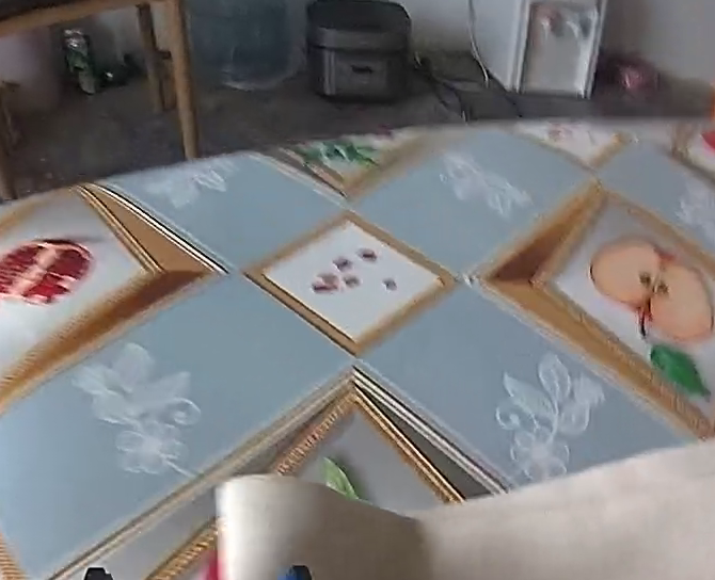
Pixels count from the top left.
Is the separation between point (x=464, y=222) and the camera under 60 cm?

Yes

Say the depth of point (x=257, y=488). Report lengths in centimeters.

The depth is 13.8 cm.

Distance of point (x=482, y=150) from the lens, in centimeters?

I'd say 38.1 cm.

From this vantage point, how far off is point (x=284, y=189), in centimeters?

Close to 33.7 cm.

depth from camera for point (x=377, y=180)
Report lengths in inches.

That's 13.7 in.

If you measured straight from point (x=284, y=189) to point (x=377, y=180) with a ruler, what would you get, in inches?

Just about 1.9 in.

